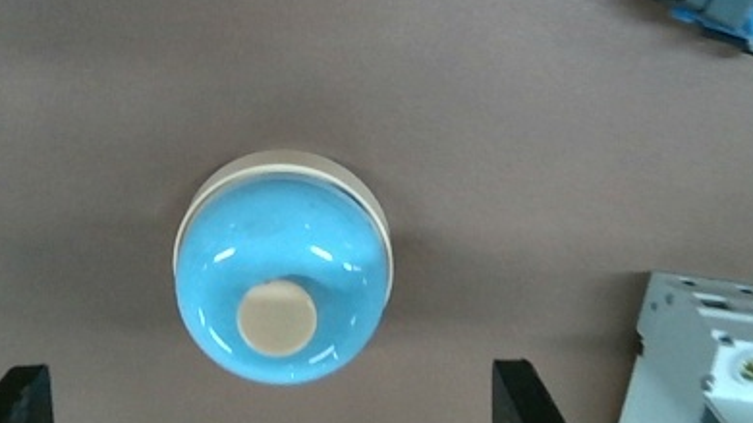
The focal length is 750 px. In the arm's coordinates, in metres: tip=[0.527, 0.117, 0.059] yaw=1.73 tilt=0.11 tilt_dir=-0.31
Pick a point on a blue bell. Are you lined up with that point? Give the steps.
Blue bell: pixel (280, 267)
Going straight down, the gripper lands at: (281, 322)
Gap right in the picture ≈ 0.000 m
Gap up in the picture ≈ 0.012 m
Picture right, in the arm's axes = (cos(yaw), sin(yaw)) = (cos(1.73), sin(1.73)) = (-0.159, 0.987)
Picture up, in the arm's axes = (-sin(yaw), cos(yaw)) = (-0.987, -0.159)
Move = gap right * picture right + gap up * picture up = 0.000 * (-0.159, 0.987) + 0.012 * (-0.987, -0.159) = (-0.012, -0.002) m
Goal = tip + move = (0.527, 0.117) + (-0.012, -0.002) = (0.515, 0.115) m
Distance to move = sqrt((-0.012)^2 + (-0.002)^2) = 0.012 m
Lined up (within 0.02 m)? 0.012 < 0.02, so yes
